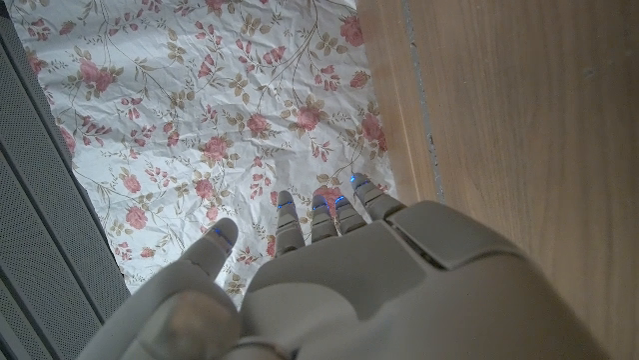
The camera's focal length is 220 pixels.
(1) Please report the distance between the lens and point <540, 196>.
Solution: Roughly 0.150 meters
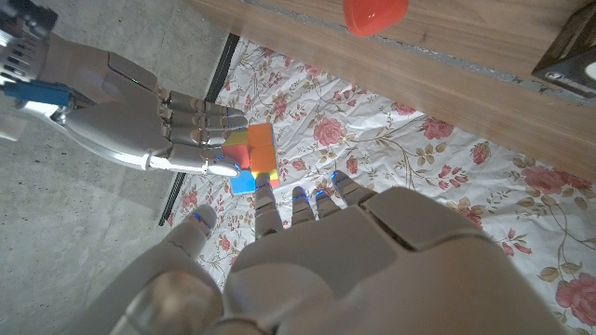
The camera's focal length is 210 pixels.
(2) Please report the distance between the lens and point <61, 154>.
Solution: Roughly 0.650 meters
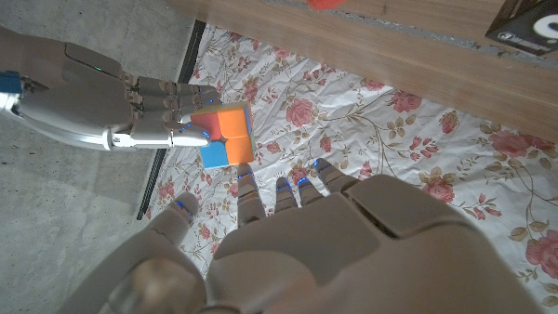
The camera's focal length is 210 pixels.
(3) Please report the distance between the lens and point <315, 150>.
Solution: Roughly 0.608 meters
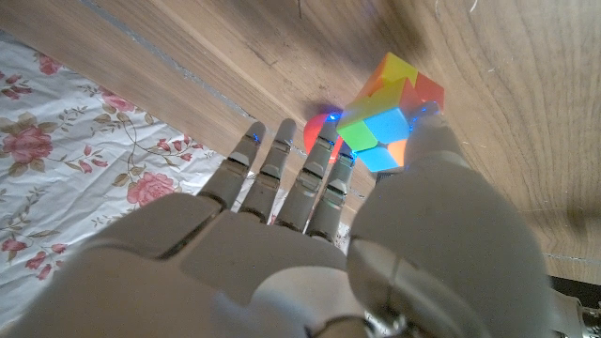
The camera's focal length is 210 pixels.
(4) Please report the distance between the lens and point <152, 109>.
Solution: Roughly 0.438 meters
